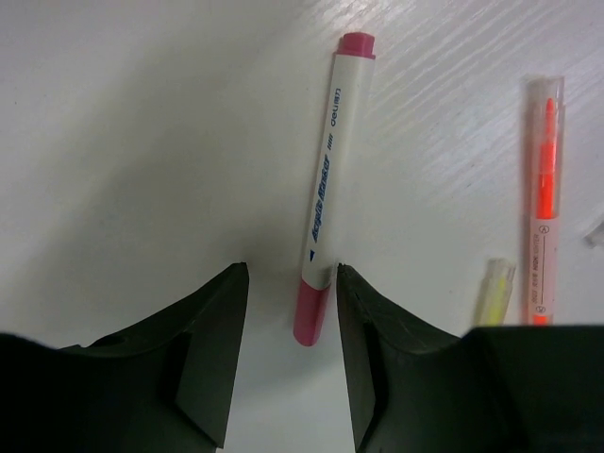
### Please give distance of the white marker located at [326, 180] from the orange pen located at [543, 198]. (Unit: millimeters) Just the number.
87

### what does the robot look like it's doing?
lining up to grasp a marker

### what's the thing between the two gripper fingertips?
a white marker with red ends

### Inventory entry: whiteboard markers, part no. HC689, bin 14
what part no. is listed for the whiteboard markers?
The part no. listed is HC689.

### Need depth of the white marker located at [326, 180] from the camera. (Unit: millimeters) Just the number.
140

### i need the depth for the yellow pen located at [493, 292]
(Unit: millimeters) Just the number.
166

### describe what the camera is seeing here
A black two-finger gripper is open over a pale surface with a few pens or markers lying on it.

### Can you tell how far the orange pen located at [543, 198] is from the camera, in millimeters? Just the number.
146

